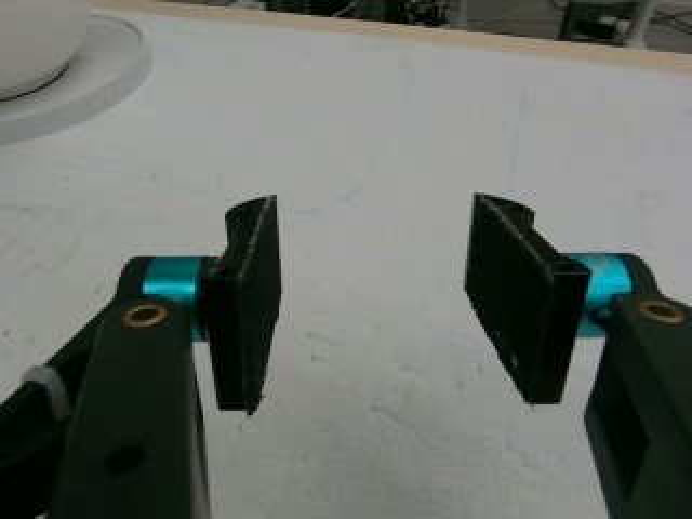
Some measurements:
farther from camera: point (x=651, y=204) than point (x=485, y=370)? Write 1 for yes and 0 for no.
1
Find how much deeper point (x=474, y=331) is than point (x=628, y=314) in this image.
11.1 cm.
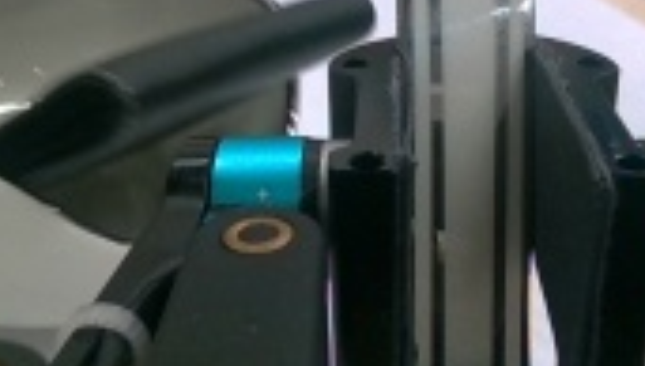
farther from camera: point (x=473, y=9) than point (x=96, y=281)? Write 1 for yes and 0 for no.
0
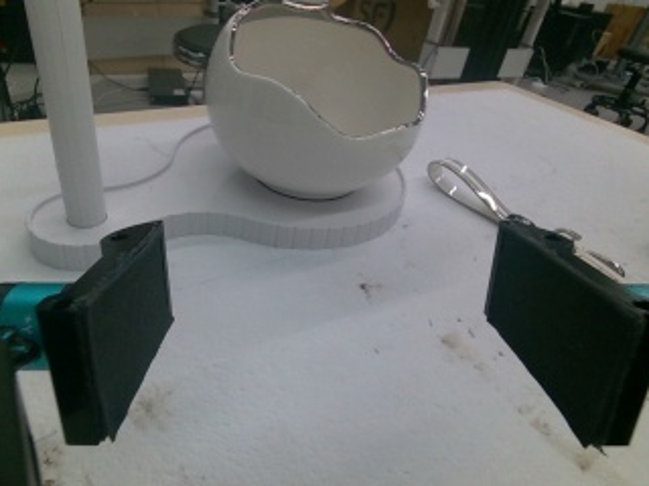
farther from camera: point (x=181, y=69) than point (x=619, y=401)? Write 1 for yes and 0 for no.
1
